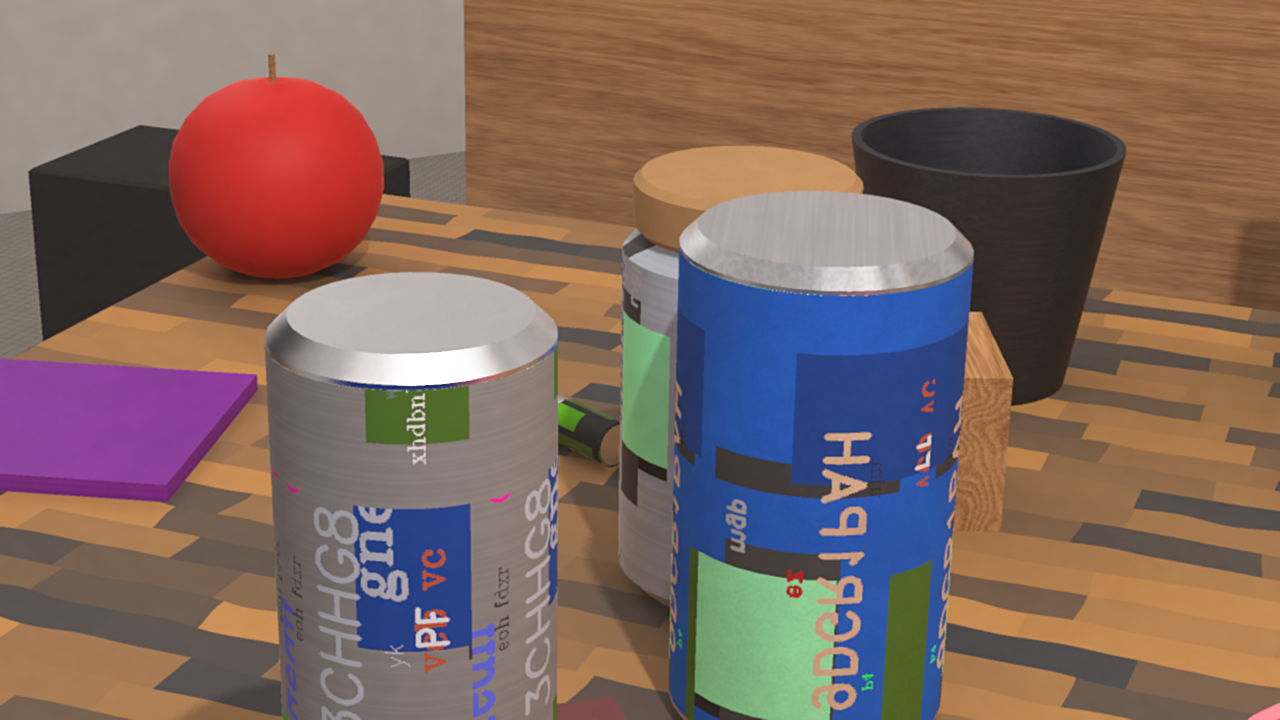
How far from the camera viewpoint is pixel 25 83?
3.812 m

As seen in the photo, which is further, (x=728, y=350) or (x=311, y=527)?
(x=728, y=350)

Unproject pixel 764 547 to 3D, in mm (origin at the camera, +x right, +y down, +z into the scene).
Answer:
(28, 42, 480)

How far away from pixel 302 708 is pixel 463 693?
0.106 feet

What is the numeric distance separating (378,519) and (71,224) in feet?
7.491

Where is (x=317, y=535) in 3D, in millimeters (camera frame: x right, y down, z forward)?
(-57, 31, 384)

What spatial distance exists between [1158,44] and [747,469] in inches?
21.12

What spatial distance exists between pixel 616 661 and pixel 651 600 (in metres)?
0.035

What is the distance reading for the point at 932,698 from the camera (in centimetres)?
50.9

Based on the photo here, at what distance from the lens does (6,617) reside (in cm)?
56.4

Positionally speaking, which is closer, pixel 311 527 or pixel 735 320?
pixel 311 527

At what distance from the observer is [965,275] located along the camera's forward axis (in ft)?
1.554

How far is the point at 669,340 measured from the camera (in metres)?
0.542

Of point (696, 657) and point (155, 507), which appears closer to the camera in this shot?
point (696, 657)

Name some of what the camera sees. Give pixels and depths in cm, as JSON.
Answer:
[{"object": "cup", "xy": [1007, 216], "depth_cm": 67.9}]

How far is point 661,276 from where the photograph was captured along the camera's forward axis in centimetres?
53.9

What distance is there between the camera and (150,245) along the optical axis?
2.532 m

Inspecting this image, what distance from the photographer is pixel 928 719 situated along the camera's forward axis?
510mm
